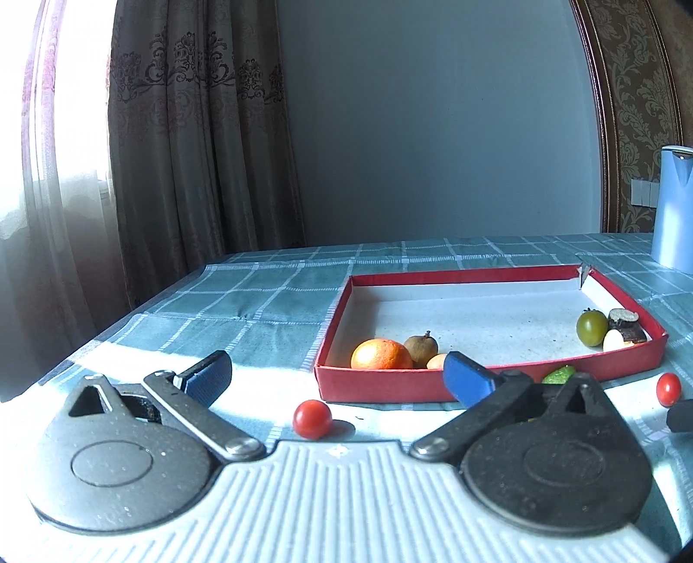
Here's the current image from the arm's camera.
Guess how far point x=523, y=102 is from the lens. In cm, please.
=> Approximately 89.2cm.
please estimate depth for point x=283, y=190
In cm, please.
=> Approximately 131.1cm.
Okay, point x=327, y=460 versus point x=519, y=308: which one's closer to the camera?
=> Point x=327, y=460.
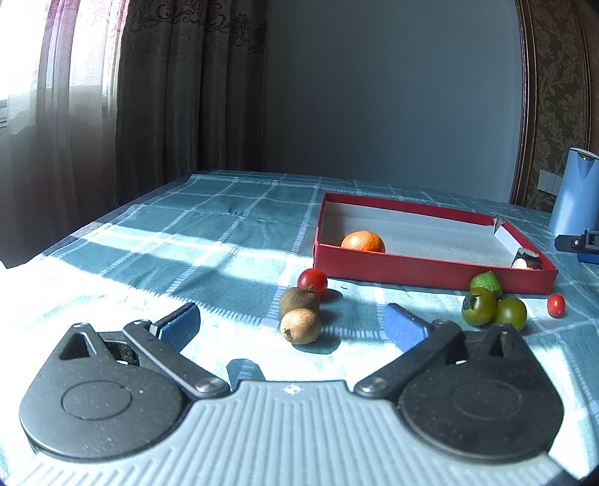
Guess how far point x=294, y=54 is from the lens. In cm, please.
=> Approximately 114.7cm.
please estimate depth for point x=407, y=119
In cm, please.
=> Approximately 107.5cm.
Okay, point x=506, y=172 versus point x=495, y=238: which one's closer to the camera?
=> Point x=495, y=238.
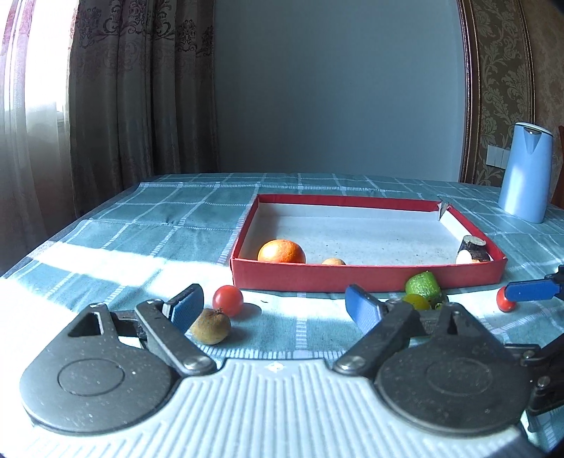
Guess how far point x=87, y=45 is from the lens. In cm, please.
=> Approximately 57.0cm.
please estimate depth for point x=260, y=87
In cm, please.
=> Approximately 116.3cm.
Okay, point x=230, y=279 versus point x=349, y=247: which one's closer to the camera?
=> Point x=230, y=279.
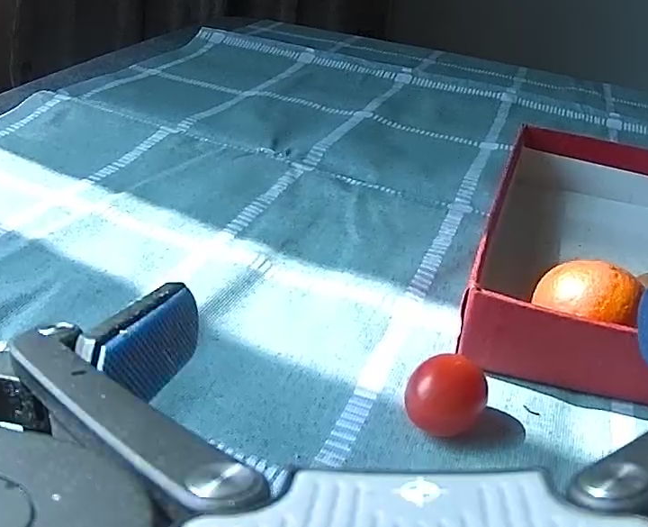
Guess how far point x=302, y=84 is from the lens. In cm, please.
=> Approximately 51.0cm.
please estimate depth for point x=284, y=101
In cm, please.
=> Approximately 47.0cm.
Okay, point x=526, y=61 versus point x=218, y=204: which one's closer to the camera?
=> Point x=218, y=204.
